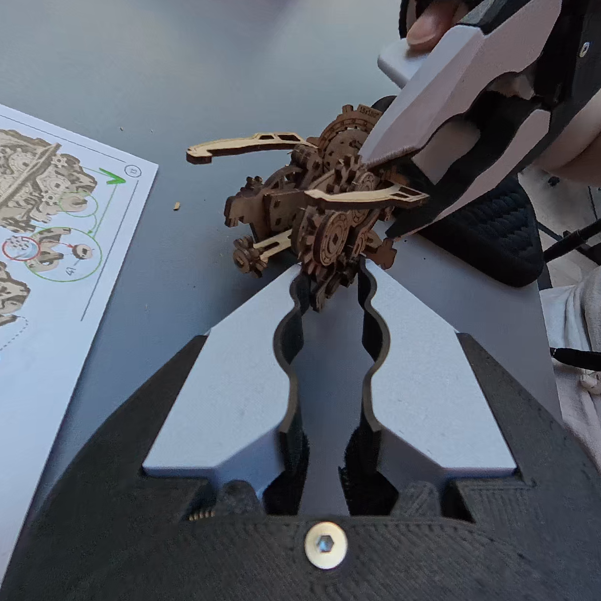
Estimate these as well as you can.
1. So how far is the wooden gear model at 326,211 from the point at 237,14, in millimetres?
It's about 217 millimetres.
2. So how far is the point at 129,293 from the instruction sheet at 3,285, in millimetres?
It's about 36 millimetres.
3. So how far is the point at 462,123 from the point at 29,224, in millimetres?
It's about 201 millimetres.
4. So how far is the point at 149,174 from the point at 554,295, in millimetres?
It's about 420 millimetres.
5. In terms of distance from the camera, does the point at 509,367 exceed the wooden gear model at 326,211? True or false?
True.
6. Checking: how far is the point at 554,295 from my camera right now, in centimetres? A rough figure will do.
38 centimetres, roughly.
